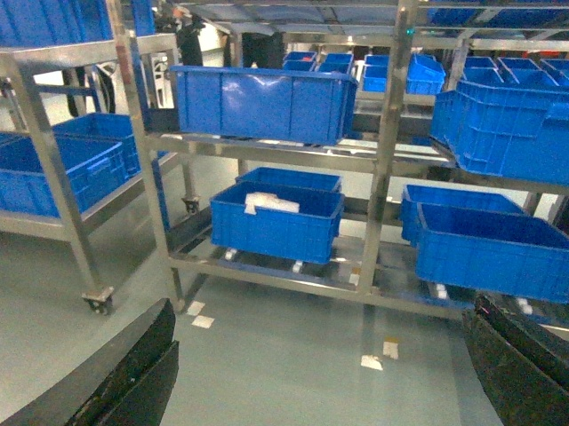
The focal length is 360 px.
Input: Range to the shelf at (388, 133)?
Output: 32.1 inches
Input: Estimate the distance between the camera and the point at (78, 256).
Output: 46.2 inches
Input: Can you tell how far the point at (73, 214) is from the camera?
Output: 43.5 inches
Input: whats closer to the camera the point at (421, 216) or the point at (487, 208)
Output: the point at (421, 216)
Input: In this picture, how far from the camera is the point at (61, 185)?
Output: 41.3 inches
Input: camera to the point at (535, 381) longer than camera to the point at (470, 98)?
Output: no
